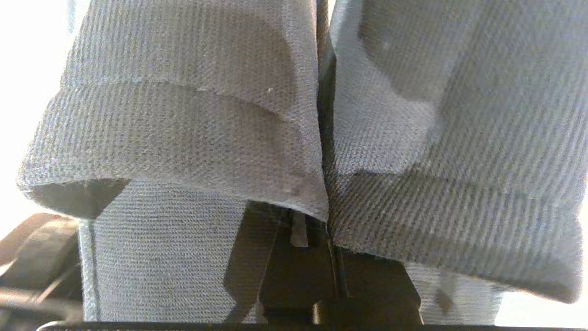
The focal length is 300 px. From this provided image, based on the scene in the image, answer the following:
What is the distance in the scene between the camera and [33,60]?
1.198 ft

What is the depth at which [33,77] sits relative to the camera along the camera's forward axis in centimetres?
37.5

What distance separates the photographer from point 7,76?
37.4cm
